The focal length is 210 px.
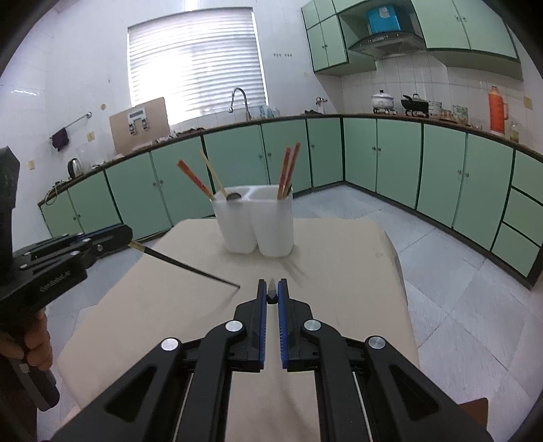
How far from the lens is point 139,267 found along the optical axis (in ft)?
1.41

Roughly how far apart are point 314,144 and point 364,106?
1027 mm

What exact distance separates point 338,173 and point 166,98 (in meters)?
2.00

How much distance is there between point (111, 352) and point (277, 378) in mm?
272

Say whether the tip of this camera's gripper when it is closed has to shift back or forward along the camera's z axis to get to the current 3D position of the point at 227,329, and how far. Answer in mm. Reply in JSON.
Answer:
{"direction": "back", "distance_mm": 54}

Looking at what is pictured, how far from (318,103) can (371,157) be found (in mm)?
1035

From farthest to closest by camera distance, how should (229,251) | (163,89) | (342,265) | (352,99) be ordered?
1. (352,99)
2. (163,89)
3. (229,251)
4. (342,265)

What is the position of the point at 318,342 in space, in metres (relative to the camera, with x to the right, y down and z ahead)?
(0.017, 0.041, 0.069)

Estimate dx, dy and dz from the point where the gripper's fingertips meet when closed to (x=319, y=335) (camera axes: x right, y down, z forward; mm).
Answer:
(17, 3, -59)

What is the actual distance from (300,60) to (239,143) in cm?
152.0

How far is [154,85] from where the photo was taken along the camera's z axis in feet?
4.84

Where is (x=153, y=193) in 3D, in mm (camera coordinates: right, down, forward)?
(-962, -308, 1493)

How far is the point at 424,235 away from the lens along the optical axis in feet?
3.87

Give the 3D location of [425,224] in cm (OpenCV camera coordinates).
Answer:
(118.9, -5.8, 129.3)

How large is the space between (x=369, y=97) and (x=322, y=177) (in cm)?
123.2

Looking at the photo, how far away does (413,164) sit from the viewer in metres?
1.27

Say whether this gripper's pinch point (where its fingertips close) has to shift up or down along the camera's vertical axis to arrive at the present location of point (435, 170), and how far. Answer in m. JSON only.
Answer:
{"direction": "up", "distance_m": 0.469}

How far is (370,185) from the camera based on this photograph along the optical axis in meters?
1.82

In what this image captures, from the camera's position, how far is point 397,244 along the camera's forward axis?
3.802 feet

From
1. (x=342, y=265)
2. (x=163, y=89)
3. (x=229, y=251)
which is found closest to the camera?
(x=342, y=265)

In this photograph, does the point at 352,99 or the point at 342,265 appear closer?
the point at 342,265

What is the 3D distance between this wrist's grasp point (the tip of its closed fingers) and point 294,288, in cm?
20.9

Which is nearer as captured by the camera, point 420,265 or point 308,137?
point 420,265

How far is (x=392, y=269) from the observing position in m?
0.32

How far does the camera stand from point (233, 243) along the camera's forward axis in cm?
42.0

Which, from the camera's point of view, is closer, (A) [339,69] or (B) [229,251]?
(B) [229,251]

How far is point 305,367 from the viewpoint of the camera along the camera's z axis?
64 millimetres
